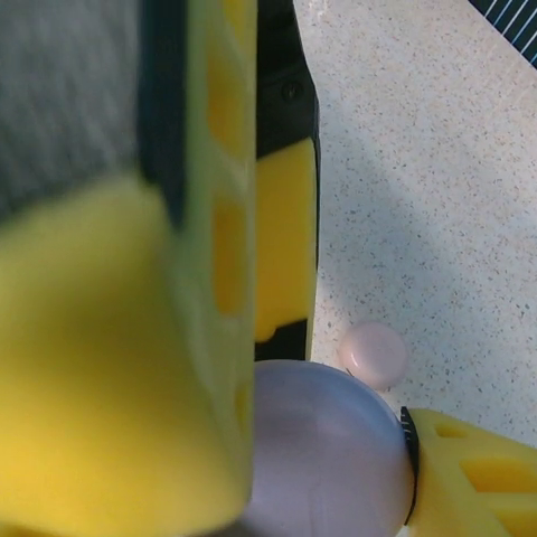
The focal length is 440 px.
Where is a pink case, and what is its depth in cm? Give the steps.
Position in the image: (374, 352)
Edge pixels: (344, 333), (402, 373)
Size in the image = sqrt((402 - 344)^2 + (373 - 333)^2) = 70 px
Actual size ≈ 4.9 cm
Distance = focal length * actual size / size in the image = 440 * 4.9 / 70 = 30.8 cm
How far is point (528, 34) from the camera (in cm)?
54.0
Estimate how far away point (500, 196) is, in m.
0.432
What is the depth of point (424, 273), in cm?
37.4
